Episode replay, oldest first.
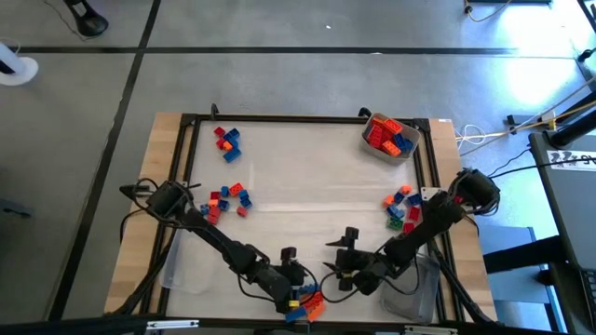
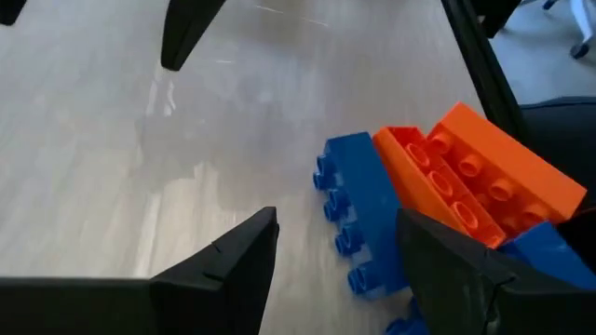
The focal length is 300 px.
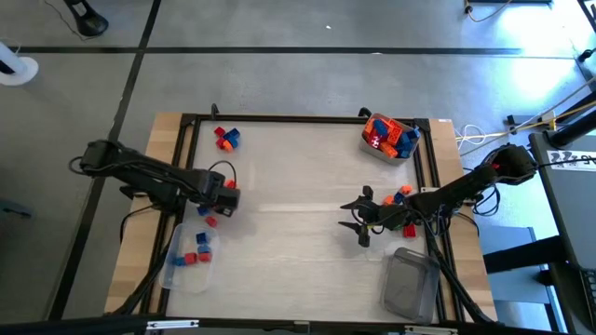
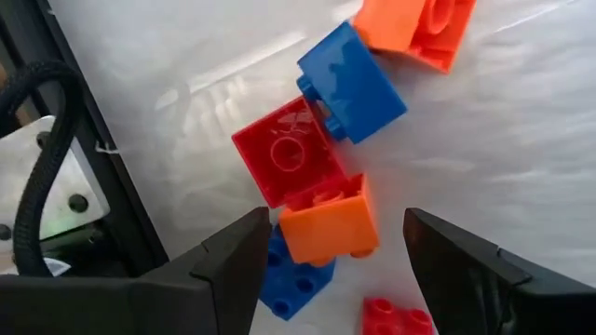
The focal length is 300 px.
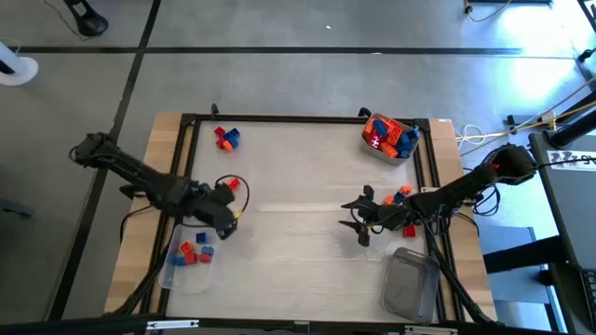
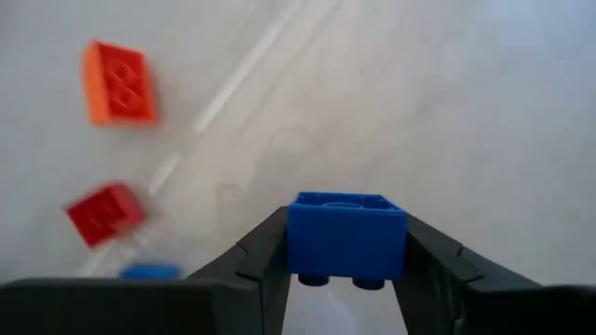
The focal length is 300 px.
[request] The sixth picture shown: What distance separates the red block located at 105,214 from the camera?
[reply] 0.186 m
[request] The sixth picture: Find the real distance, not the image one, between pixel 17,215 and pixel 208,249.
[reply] 0.129 m
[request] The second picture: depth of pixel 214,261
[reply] 0.067 m
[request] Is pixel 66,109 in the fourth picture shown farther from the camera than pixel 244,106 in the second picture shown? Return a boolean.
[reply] false
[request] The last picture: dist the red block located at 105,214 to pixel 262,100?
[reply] 0.125 m
